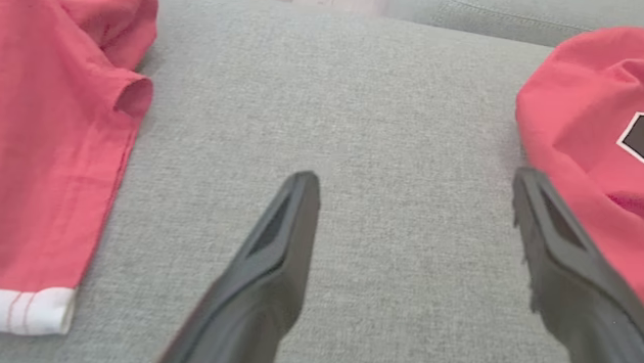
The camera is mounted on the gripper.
[request] Let me know whether the jersey at pixel (x=627, y=200) is farther from the camera than 5 inches.
[reply] yes
[request] Estimate the depth separation of pixel (x=498, y=125) relative to pixel (x=131, y=188). Use a full sentence.
[reply] Measured from the camera, pixel (x=498, y=125) sits behind pixel (x=131, y=188) by 2.3 inches.
[request] Find the depth of pixel (x=336, y=259). Use a full sentence.
[reply] In camera coordinates, pixel (x=336, y=259) has a depth of 9.0 inches.
